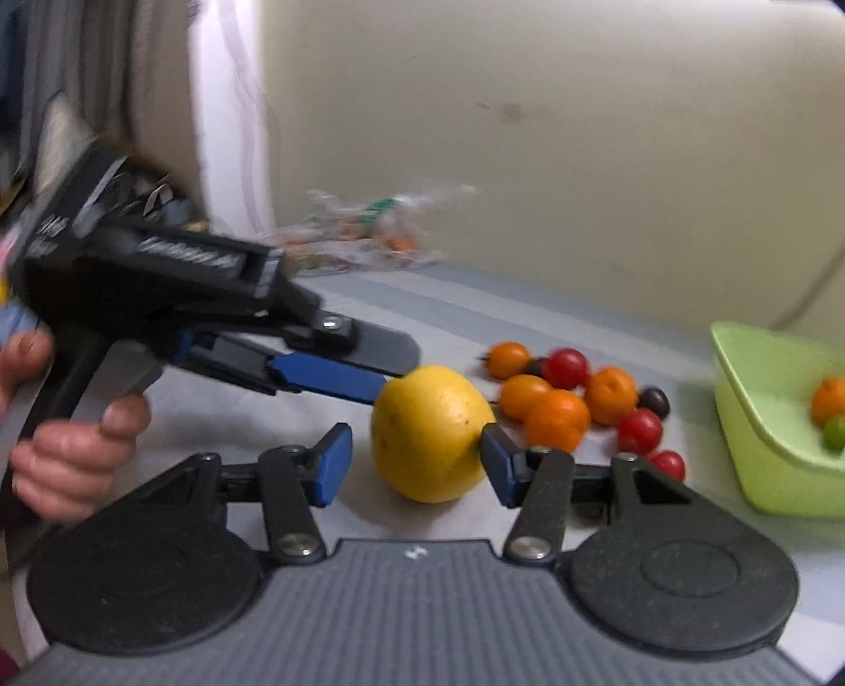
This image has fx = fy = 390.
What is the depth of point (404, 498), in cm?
17.4
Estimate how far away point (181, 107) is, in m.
0.577
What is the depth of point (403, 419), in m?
0.136
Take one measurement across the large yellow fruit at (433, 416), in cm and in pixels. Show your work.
Physical size ≈ 5.4 cm
Endpoints: (417, 500), (443, 366)
Size in pixels = √((443 − 417)² + (500 − 366)²) = 136 px
